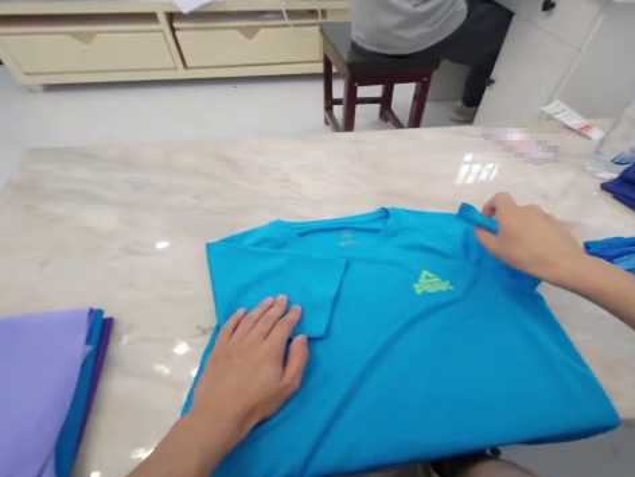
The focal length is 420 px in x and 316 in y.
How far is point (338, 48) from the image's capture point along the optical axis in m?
1.22

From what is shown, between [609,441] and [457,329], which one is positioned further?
[609,441]

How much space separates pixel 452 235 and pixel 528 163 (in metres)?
0.30

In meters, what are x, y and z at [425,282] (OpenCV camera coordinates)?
(0.144, 0.077, 0.544)

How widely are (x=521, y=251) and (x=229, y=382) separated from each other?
0.33m

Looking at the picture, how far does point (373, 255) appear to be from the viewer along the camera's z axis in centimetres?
58.3

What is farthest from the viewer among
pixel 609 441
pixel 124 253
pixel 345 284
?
pixel 609 441

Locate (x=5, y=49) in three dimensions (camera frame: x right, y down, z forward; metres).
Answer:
(-1.198, -0.978, 1.717)

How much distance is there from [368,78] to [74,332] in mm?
1297

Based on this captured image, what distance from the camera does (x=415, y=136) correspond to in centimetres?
82.3

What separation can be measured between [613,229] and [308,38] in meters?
1.57

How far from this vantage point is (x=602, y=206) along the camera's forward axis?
2.206 ft

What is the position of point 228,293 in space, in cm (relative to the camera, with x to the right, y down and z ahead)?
(-11.0, 9.1, 54.4)

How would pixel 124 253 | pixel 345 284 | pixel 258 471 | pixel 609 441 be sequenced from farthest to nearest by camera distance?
pixel 609 441
pixel 124 253
pixel 345 284
pixel 258 471

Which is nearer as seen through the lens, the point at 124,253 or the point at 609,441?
the point at 124,253

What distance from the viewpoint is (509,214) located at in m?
0.44

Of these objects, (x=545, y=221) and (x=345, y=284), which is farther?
(x=345, y=284)

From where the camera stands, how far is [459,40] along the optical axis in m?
1.10

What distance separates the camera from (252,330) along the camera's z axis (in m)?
0.47

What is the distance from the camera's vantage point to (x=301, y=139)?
81.5 centimetres

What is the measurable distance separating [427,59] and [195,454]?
1.26 m

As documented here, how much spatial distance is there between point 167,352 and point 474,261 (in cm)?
41.2

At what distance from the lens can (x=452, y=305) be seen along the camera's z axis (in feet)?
1.69
